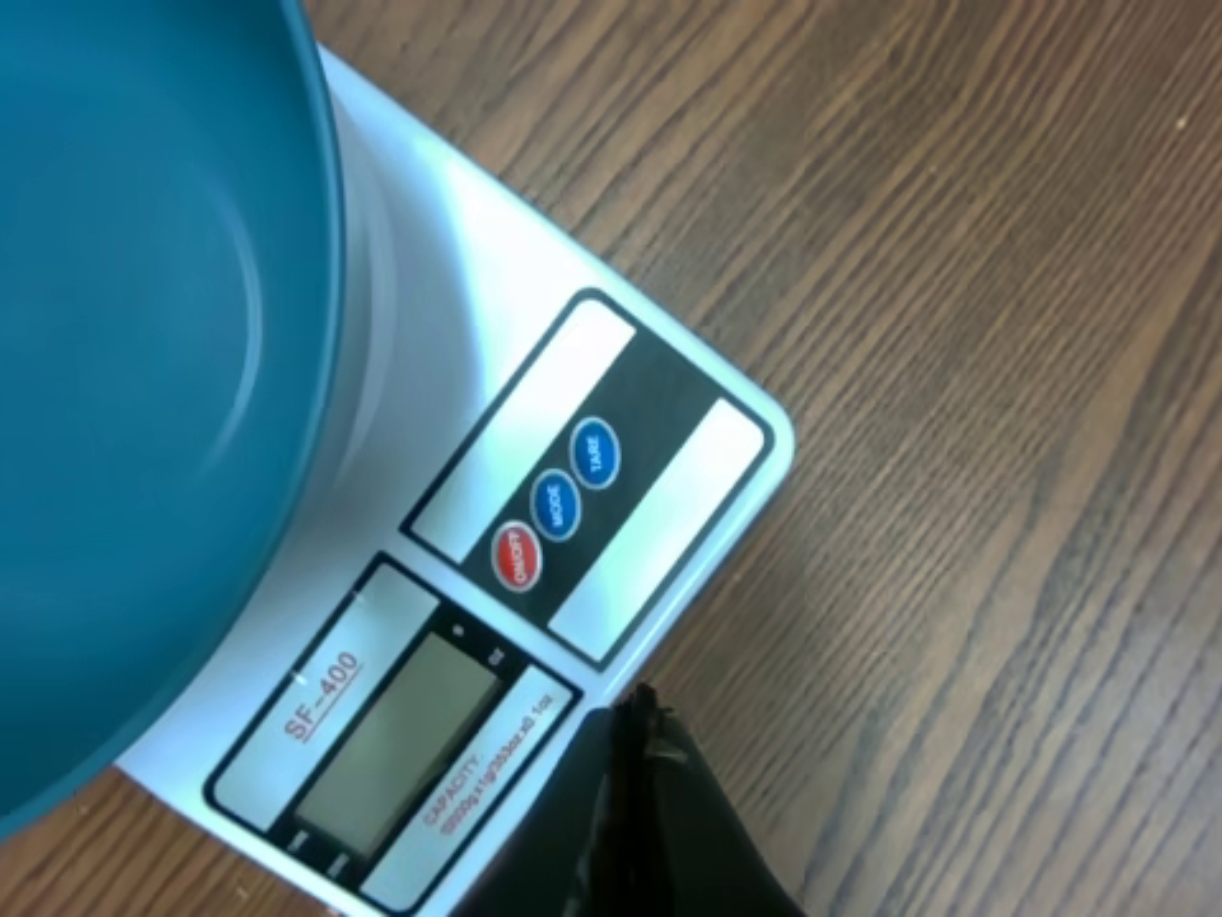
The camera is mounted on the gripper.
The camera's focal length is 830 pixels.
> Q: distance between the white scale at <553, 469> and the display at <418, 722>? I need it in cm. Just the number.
6
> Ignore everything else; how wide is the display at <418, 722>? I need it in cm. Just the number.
2
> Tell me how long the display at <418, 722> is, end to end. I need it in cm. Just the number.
5
